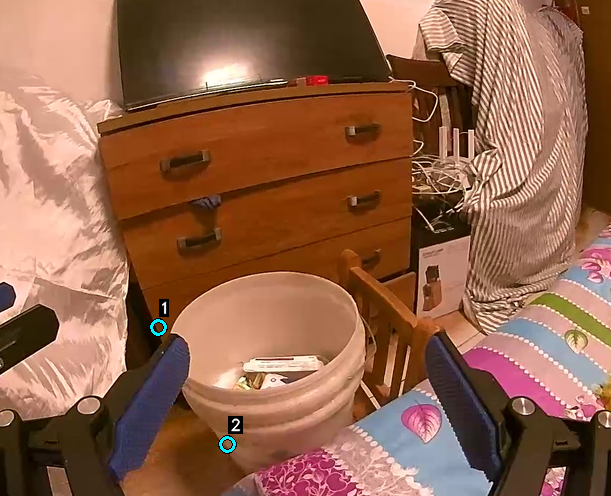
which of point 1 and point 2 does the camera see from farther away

point 1

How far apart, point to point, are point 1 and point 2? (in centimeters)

46.9 cm

